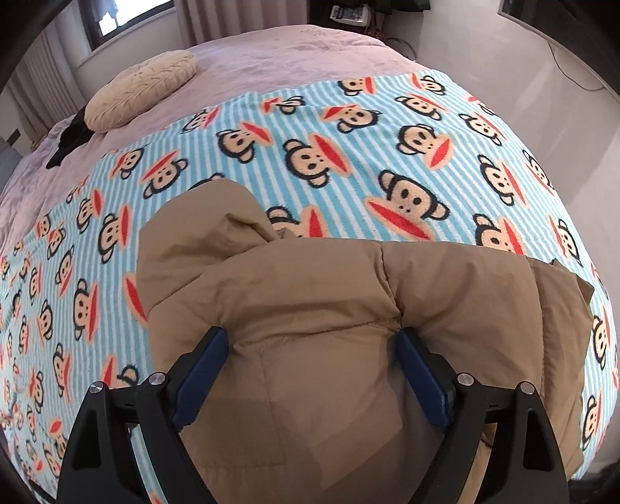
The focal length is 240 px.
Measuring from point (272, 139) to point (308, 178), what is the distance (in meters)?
0.09

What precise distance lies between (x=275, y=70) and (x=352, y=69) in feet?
0.59

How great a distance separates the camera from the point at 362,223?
0.23 m

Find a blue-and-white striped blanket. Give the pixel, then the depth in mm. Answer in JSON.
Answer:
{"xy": [349, 155], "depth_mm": 269}

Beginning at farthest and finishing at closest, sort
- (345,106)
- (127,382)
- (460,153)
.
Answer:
(345,106), (460,153), (127,382)

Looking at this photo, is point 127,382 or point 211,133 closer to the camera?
point 127,382

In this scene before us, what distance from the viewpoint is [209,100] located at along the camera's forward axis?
1.217 ft

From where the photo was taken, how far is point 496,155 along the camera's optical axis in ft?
0.81

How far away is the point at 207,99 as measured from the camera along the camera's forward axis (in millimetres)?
375

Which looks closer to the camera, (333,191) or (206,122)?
(333,191)

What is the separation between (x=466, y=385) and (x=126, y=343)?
0.938ft

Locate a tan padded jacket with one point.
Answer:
[310,310]

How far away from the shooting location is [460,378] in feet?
0.23

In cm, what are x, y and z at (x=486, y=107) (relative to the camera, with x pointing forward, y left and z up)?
(30.1, -34.6, 31.0)

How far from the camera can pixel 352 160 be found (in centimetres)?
26.6

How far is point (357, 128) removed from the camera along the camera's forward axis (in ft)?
0.94

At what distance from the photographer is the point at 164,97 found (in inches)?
16.72

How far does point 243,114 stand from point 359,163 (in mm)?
219

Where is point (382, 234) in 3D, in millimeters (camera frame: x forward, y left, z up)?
(225, -68, 29)
